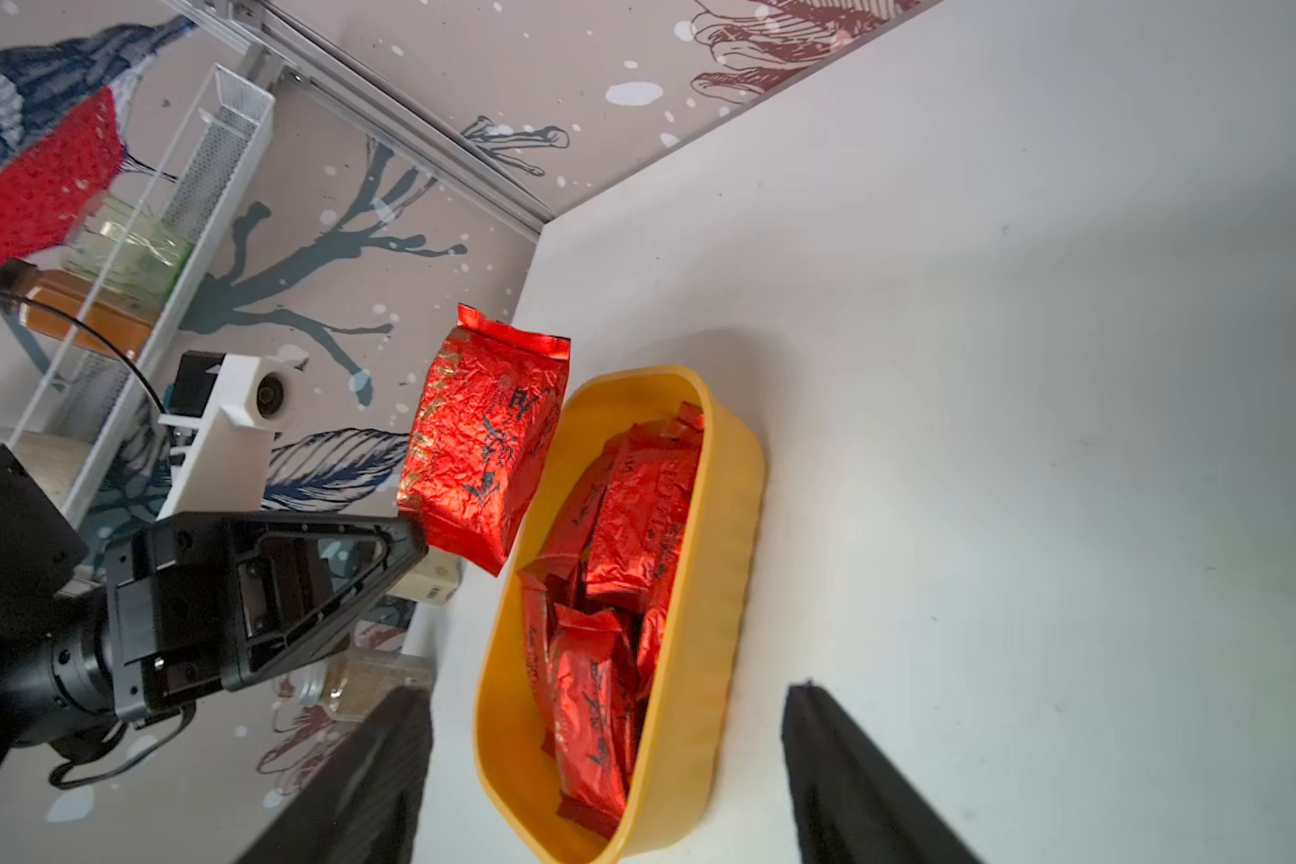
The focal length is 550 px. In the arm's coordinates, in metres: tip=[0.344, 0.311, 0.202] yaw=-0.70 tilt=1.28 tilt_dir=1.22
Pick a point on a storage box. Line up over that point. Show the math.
Storage box: pixel (618, 400)
Where the gripper would land: (1012, 789)
Offset right in the image ≈ -0.145 m
Offset up in the image ≈ 0.216 m
Image right, in the arm's axes = (cos(yaw), sin(yaw)) = (cos(-0.70), sin(-0.70)) = (0.765, -0.644)
Image up, in the arm's axes = (-sin(yaw), cos(yaw)) = (0.644, 0.765)
Move = offset right × image right + offset up × image up = -0.145 × (0.765, -0.644) + 0.216 × (0.644, 0.765) = (0.028, 0.259) m
New position = tip + move = (0.344, 0.311) + (0.028, 0.259) = (0.372, 0.570) m
Distance to move = √(0.028² + 0.259²) = 0.261 m
Lined up before the move (within 0.02 m)? 0.261 ≥ 0.02, so no
